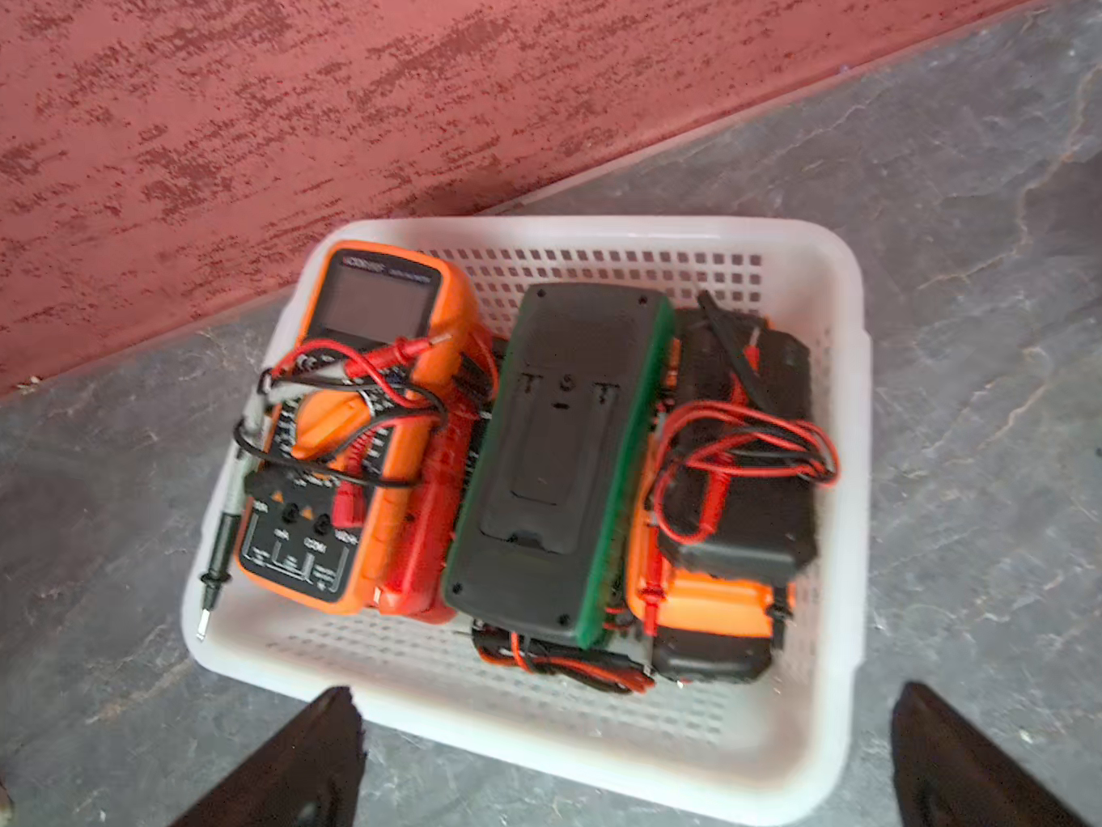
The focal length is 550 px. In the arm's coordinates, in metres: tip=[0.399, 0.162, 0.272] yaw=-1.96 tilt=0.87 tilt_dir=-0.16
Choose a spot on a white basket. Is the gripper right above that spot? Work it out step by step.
White basket: pixel (738, 754)
Going straight down, the gripper lands at: (722, 667)
Offset right in the picture: about 0.007 m
Offset up in the picture: about -0.033 m
Picture right, in the arm's axes = (cos(yaw), sin(yaw)) = (cos(-1.96), sin(-1.96)) = (-0.379, -0.925)
Picture up, in the arm's axes = (-sin(yaw), cos(yaw)) = (0.925, -0.379)
Move = offset right * picture right + offset up * picture up = 0.007 * (-0.379, -0.925) + (-0.033) * (0.925, -0.379) = (-0.033, 0.006) m
Goal = tip + move = (0.399, 0.162) + (-0.033, 0.006) = (0.366, 0.168) m
Length of the move = sqrt((-0.033)^2 + 0.006^2) = 0.034 m
Lined up (within 0.02 m)? 0.034 >= 0.02, so no
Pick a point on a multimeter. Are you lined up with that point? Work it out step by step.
Multimeter: pixel (387, 292)
Going straight down, the gripper lands at: (722, 667)
Offset right in the picture: about -0.151 m
Offset up in the picture: about 0.165 m
Picture right, in the arm's axes = (cos(yaw), sin(yaw)) = (cos(-1.96), sin(-1.96)) = (-0.379, -0.925)
Picture up, in the arm's axes = (-sin(yaw), cos(yaw)) = (0.925, -0.379)
Move = offset right * picture right + offset up * picture up = -0.151 * (-0.379, -0.925) + 0.165 * (0.925, -0.379) = (0.210, 0.077) m
Goal = tip + move = (0.399, 0.162) + (0.210, 0.077) = (0.609, 0.239) m
Length of the move = sqrt(0.210^2 + 0.077^2) = 0.224 m
Lined up (within 0.02 m)? 0.224 >= 0.02, so no
